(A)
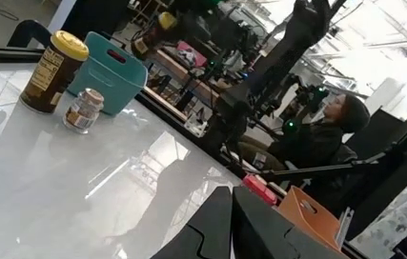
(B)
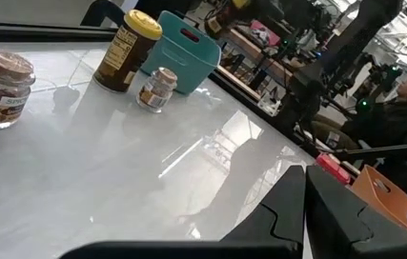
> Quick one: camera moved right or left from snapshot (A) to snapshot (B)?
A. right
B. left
B
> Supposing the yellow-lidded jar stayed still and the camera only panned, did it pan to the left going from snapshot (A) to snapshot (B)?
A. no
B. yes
B
